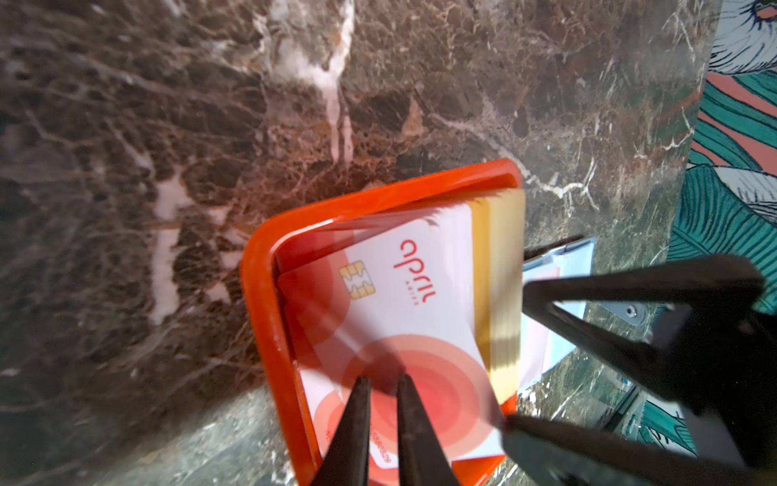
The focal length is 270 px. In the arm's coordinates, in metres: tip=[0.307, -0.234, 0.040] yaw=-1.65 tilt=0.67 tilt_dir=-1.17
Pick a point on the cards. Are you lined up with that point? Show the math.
Cards: pixel (412, 295)
Where the gripper would land if it went straight down: (378, 392)
Offset right in the picture ≈ 0.005 m
Offset up in the picture ≈ 0.036 m
Picture right, in the arm's axes = (cos(yaw), sin(yaw)) = (cos(-1.65), sin(-1.65)) = (-0.079, -0.997)
Picture up, in the arm's axes = (-sin(yaw), cos(yaw)) = (0.997, -0.079)
Move = offset right * picture right + offset up * picture up = 0.005 * (-0.079, -0.997) + 0.036 * (0.997, -0.079) = (0.035, -0.008) m
New position = tip + move = (0.307, -0.234) + (0.035, -0.008) = (0.342, -0.242) m
Distance to move = sqrt(0.035^2 + (-0.008)^2) = 0.036 m
Lined up (within 0.02 m)? 0.036 >= 0.02, so no
